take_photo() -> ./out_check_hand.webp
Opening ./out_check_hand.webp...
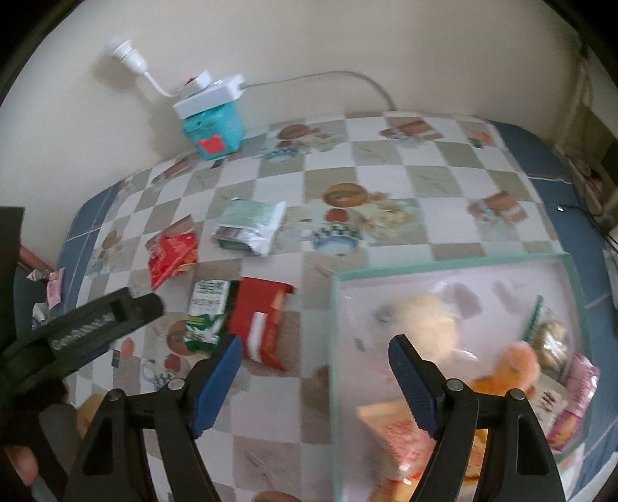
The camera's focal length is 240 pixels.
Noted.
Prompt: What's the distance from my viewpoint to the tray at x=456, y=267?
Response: 0.188 m

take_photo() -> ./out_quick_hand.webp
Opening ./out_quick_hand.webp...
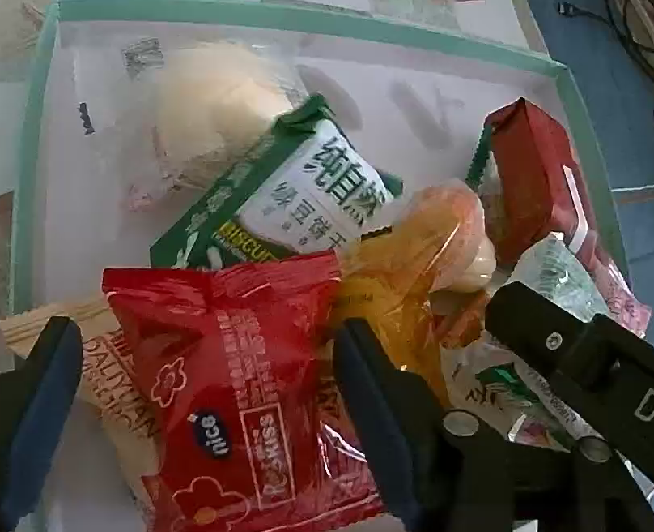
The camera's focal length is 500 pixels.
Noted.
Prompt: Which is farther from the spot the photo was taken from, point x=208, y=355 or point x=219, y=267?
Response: point x=219, y=267

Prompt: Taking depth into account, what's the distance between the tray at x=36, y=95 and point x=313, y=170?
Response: 0.103 m

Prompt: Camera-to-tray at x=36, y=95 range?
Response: 0.147 m

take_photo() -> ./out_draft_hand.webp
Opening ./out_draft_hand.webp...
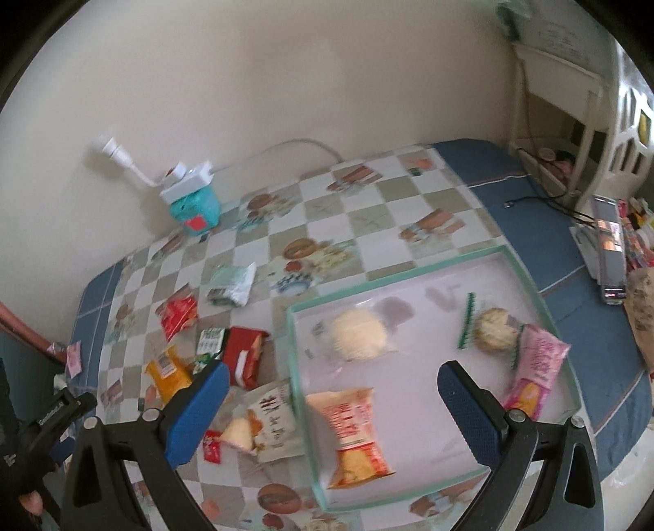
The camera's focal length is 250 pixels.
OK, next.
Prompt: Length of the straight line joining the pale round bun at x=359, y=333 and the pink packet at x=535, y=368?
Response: 0.186 m

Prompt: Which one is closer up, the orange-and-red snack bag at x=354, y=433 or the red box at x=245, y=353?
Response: the orange-and-red snack bag

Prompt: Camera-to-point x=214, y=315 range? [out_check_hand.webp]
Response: 0.201 m

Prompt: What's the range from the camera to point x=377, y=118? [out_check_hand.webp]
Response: 0.324 m

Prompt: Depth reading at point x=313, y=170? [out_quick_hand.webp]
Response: 0.142 m

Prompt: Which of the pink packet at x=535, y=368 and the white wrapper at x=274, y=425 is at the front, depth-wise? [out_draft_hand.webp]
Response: the pink packet

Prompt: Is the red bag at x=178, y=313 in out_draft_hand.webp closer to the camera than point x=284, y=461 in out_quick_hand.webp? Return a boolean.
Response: false

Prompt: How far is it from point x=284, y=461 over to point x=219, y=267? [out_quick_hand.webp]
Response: 0.059 m

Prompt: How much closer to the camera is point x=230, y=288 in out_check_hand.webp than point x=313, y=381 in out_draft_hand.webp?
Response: 0.053 m

